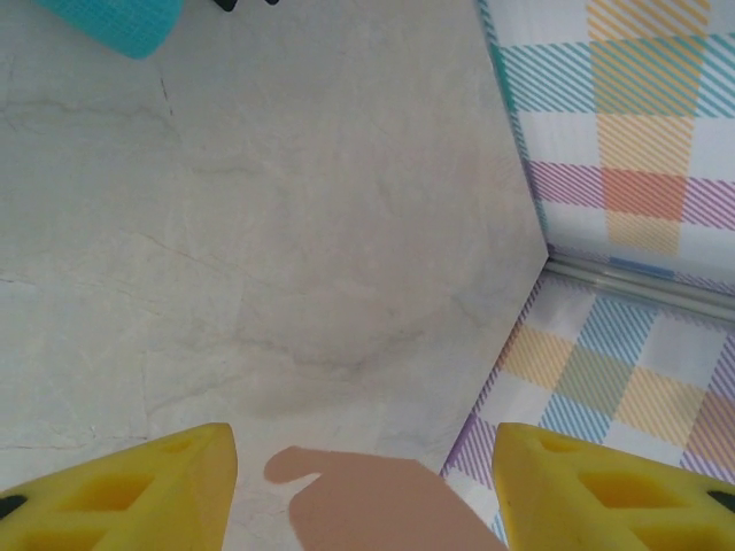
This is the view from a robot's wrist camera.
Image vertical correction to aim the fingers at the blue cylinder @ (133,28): Up
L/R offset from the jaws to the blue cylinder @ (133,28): Left 9.0 cm
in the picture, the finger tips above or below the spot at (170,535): Above
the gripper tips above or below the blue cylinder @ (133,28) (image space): Below
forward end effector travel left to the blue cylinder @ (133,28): 13.2 cm
